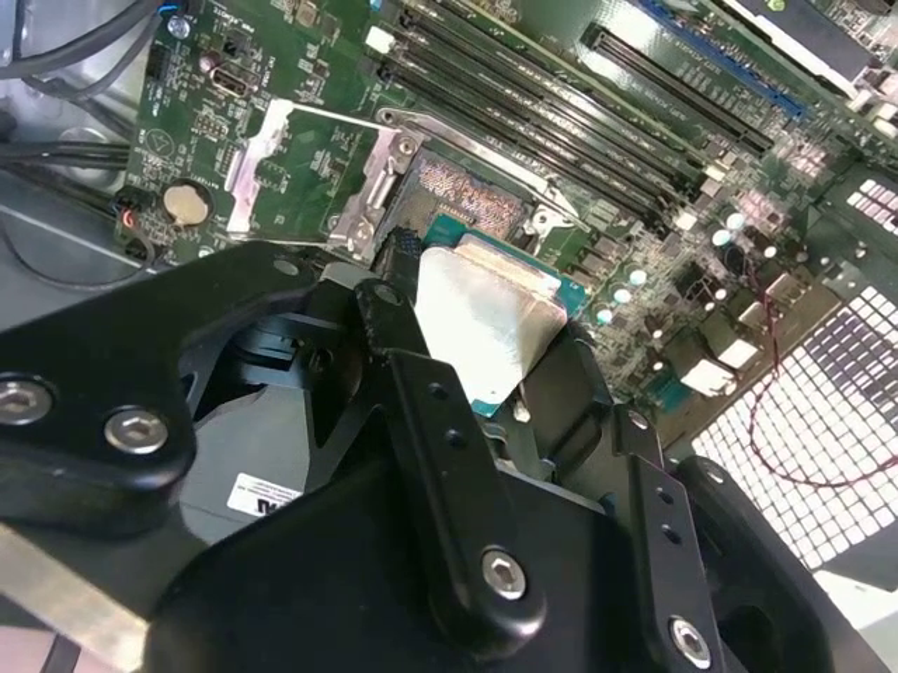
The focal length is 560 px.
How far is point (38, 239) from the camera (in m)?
0.25
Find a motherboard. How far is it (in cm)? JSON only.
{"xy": [653, 147], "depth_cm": 23.9}
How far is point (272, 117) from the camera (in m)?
0.19
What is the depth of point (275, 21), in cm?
21.7
